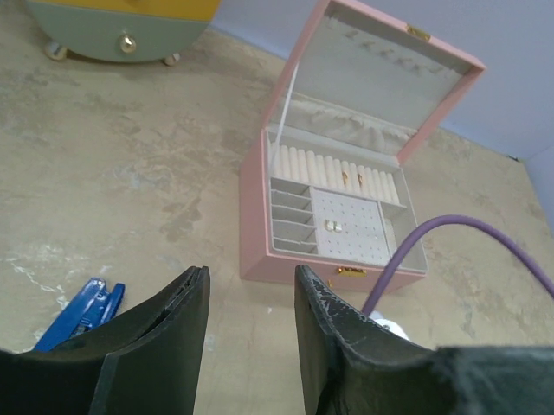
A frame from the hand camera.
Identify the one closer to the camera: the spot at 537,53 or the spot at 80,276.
the spot at 80,276
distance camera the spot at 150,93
520 mm
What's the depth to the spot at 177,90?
546 mm
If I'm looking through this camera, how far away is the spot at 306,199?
452 mm
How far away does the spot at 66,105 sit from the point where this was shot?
453 mm
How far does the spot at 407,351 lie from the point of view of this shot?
66 mm
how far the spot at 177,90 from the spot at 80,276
304 mm
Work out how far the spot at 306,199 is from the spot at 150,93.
271 mm
